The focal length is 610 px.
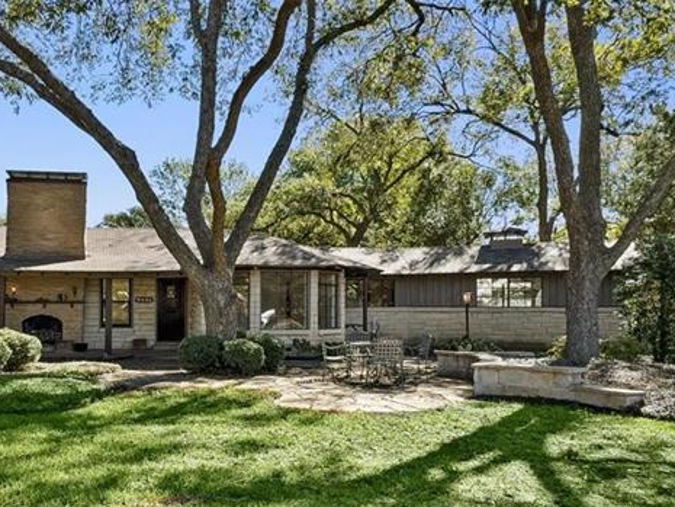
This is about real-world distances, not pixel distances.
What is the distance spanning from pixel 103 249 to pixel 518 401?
1279 cm

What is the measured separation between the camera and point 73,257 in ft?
56.0

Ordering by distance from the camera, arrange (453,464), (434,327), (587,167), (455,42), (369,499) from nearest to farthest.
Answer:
1. (369,499)
2. (453,464)
3. (587,167)
4. (455,42)
5. (434,327)

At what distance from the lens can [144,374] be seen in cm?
1191

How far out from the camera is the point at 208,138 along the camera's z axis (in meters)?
13.2

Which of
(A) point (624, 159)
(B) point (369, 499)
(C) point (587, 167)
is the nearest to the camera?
(B) point (369, 499)

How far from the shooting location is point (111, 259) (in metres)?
17.2

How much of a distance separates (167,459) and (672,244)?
15122mm

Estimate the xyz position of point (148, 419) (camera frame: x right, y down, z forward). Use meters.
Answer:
(-2.54, 2.24, 7.73)

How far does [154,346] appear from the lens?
1780 centimetres

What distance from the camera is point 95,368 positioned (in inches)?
458

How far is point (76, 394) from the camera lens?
8614 mm

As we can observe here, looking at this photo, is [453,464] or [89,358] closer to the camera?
[453,464]

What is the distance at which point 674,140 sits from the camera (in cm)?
2236

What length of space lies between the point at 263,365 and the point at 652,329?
10.3 m

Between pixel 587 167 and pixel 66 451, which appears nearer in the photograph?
pixel 66 451

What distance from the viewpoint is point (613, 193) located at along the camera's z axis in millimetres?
27006

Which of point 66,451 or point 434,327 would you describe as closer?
point 66,451

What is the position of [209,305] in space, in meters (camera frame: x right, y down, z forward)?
(-2.89, 1.18, 13.23)

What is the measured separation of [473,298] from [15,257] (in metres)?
14.6

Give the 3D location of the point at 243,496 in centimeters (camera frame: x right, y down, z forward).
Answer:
(-82, 207, 503)

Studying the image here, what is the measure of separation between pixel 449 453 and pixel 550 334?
1674cm

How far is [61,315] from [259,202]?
7.59m
